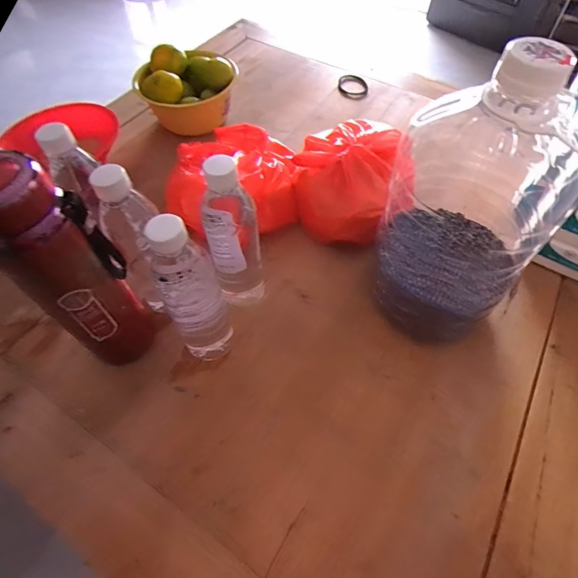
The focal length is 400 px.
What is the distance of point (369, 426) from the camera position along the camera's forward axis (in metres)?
0.475

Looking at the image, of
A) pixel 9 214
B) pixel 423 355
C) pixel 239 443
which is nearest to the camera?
pixel 9 214

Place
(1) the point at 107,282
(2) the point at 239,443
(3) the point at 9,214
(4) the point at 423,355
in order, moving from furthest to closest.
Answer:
(4) the point at 423,355
(2) the point at 239,443
(1) the point at 107,282
(3) the point at 9,214

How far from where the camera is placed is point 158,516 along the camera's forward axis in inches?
16.97

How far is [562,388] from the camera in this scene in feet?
1.585

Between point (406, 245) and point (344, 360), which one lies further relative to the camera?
point (344, 360)

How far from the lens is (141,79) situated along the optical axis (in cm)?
72.2

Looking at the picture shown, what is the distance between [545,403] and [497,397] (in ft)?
0.178

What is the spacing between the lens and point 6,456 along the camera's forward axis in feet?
1.528

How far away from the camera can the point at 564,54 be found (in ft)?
0.897

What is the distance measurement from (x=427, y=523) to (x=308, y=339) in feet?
0.771

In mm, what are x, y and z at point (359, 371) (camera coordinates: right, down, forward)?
(89, 102, 513)

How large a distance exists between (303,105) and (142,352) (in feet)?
1.927

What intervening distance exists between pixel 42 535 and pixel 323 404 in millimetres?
308

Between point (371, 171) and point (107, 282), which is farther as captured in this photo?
point (371, 171)

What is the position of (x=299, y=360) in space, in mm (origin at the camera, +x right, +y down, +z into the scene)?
(14, 89, 522)

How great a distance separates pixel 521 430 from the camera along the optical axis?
18.10 inches

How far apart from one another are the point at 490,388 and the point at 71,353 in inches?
20.94

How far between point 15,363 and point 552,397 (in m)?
0.667

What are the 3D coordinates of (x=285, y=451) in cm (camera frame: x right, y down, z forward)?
(-0.4, 17.9, 46.3)

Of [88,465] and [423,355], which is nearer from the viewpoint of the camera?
[88,465]

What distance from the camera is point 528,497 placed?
427 mm

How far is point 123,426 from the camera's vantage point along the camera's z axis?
0.481m
